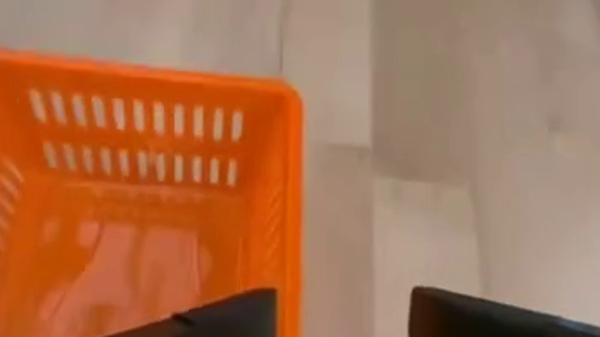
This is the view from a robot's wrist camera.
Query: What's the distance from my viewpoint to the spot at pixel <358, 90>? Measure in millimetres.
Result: 317
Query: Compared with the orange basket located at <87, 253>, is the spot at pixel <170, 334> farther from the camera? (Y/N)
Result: N.
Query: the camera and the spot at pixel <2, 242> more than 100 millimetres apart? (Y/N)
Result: Y.
